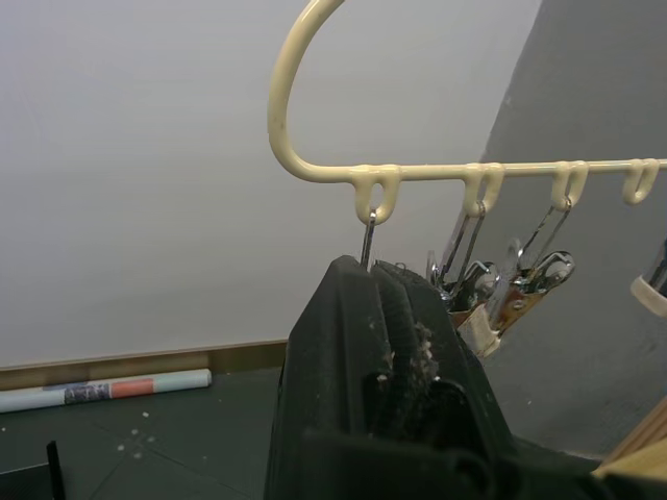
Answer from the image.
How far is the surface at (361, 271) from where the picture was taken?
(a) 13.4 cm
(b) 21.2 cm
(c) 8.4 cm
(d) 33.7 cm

(c)

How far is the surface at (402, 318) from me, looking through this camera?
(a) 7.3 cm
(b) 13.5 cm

(a)

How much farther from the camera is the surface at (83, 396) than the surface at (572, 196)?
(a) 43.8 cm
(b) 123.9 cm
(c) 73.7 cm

(c)

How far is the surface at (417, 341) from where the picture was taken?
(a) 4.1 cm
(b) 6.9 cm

(b)

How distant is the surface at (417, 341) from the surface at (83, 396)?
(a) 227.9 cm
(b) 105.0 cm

(b)

